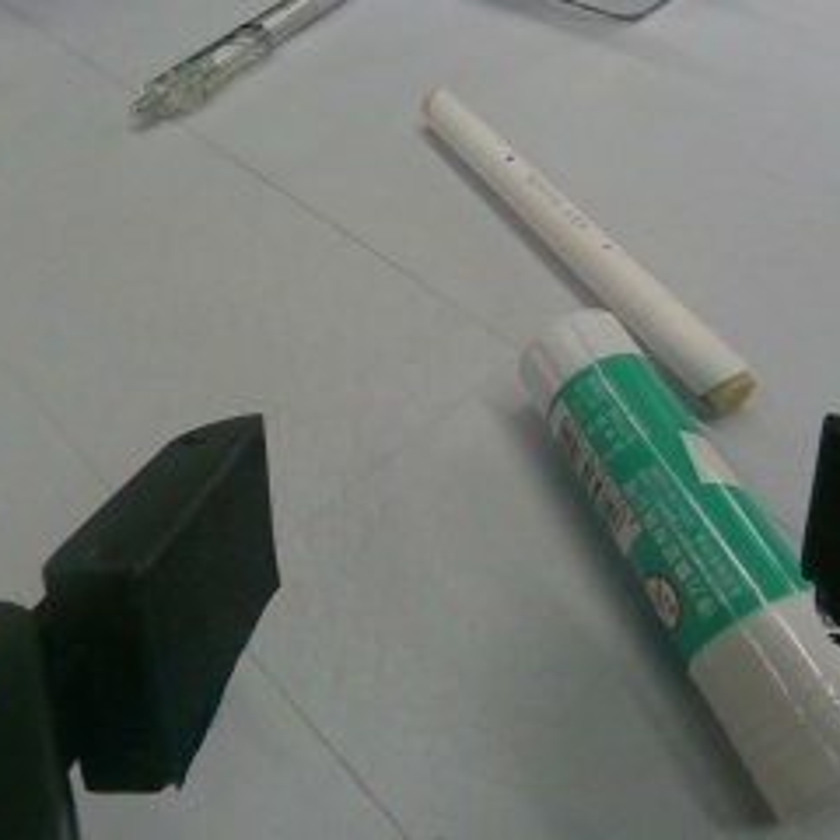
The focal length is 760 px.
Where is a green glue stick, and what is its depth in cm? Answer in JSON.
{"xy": [820, 726], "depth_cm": 11.1}
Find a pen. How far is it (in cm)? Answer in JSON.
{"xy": [180, 85], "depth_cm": 26.2}
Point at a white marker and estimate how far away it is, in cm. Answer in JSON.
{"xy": [701, 358], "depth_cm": 17.4}
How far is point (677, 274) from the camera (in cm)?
20.7
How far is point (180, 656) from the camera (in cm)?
7.0
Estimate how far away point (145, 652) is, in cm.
6.5
